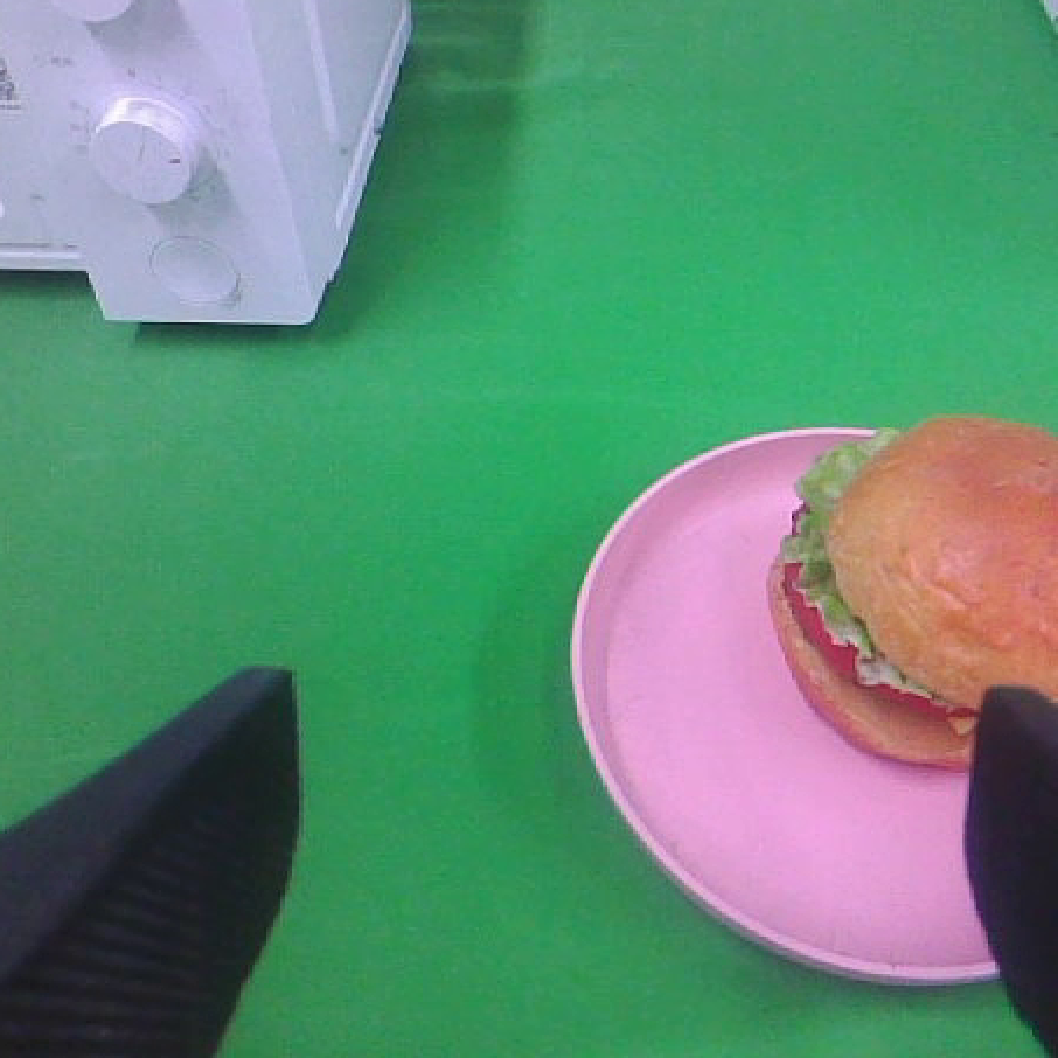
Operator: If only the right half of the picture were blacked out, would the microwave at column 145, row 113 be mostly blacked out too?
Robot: no
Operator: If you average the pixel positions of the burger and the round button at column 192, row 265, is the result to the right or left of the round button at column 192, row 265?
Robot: right
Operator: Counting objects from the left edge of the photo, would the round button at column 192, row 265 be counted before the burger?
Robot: yes
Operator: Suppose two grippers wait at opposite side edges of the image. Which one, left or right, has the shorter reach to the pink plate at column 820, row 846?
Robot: right
